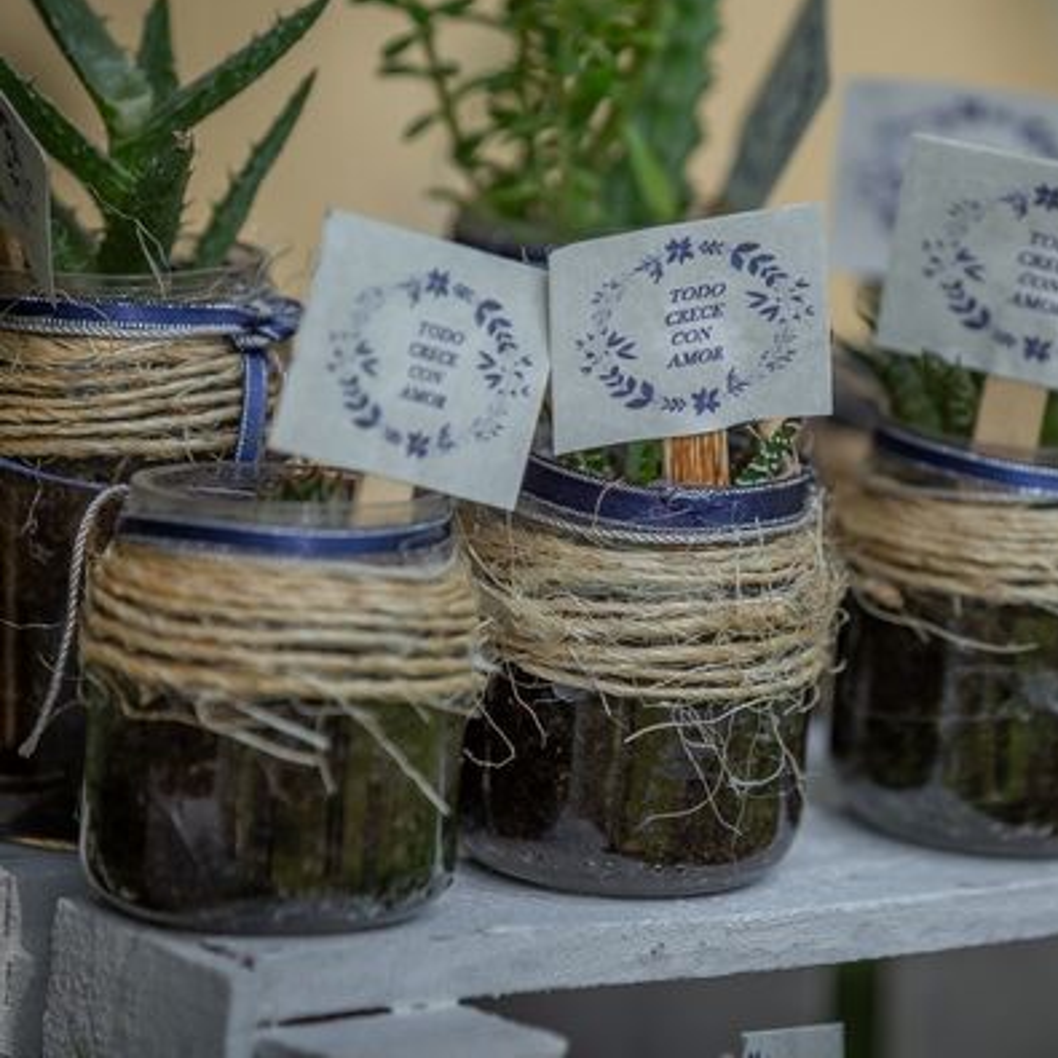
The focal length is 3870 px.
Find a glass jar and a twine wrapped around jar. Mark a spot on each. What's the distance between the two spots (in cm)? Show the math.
Glass jar: at (271, 703), depth ~ 60.1 cm
Twine wrapped around jar: at (279, 622), depth ~ 60.0 cm
Offset across the image ~ 1.3 cm
Depth offset = 60.1 - 60.0 = 0.1 cm
Straight-line distance = sqrt(offset across the image**2 + depth offset**2) = sqrt(1.3**2 + 0.1**2) = 1.3 cm
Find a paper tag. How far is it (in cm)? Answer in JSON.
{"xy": [1040, 271], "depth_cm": 68.7}
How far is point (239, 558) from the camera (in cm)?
60.3
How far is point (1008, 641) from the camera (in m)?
0.687
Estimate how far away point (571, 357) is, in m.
0.637
